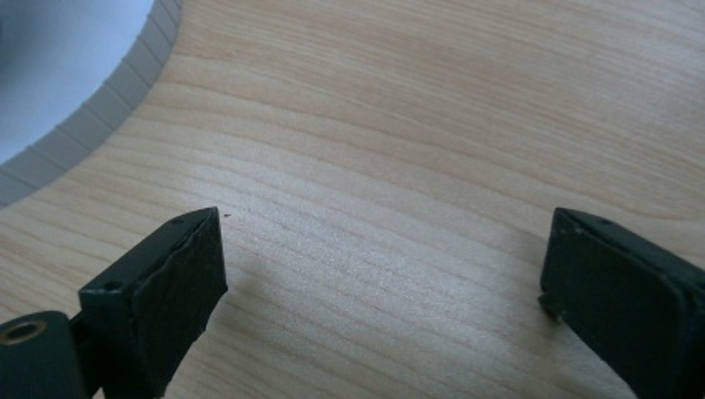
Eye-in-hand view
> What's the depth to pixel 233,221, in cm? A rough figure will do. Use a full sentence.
From where the picture was taken, pixel 233,221 is about 11cm away.
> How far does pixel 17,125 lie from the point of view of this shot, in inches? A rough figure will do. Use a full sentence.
In this image, the depth of pixel 17,125 is roughly 4in.
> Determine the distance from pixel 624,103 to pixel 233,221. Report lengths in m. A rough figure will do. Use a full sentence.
A straight line from pixel 624,103 to pixel 233,221 would be 0.13m long.
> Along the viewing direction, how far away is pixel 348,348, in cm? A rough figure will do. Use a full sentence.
Pixel 348,348 appears at a camera distance of 10cm.
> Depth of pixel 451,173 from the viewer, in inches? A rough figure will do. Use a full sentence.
Pixel 451,173 appears at a camera distance of 4in.
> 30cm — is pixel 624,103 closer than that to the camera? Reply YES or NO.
YES.
